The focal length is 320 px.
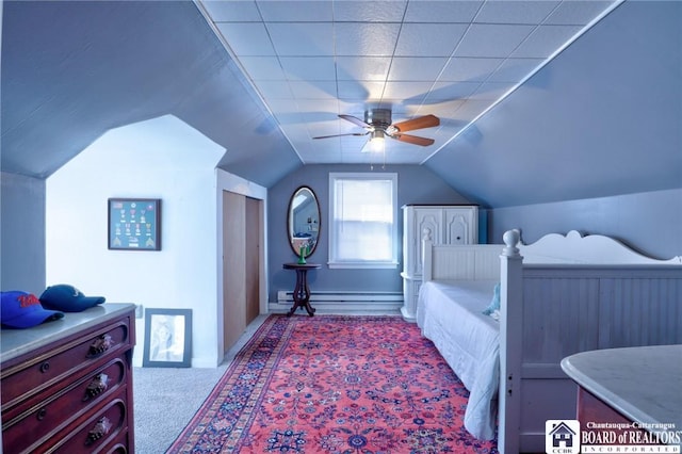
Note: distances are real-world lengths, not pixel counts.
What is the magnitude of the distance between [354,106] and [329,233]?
262 centimetres

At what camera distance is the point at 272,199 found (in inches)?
195

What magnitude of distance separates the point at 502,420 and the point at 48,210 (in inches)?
154

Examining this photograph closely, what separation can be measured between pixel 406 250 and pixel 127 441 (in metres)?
3.62

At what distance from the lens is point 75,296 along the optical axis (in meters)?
1.36

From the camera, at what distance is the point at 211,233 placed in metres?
2.99

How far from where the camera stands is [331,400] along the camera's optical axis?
2445 millimetres

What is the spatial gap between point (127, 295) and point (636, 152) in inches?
159

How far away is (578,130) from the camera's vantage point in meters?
2.10

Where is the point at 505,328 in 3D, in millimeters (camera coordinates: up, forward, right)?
(-550, 1738, 890)

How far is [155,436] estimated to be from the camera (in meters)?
2.04

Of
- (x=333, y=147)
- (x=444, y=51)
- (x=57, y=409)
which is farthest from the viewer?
(x=333, y=147)

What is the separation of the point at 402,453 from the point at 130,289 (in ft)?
8.75

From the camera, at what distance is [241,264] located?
12.5 ft

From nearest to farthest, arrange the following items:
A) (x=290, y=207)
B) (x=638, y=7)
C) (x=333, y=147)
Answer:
1. (x=638, y=7)
2. (x=333, y=147)
3. (x=290, y=207)

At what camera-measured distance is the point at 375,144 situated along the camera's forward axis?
341cm

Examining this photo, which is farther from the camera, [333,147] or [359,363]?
[333,147]

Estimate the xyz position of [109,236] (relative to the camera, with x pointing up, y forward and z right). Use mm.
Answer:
(-83, 2932, -2112)

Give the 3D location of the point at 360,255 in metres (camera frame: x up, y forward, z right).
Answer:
(-0.44, 5.02, 0.31)

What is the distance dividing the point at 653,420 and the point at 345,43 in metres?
1.88

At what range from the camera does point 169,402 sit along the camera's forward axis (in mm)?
2428

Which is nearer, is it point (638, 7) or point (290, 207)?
point (638, 7)

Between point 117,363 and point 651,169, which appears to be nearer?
point 117,363
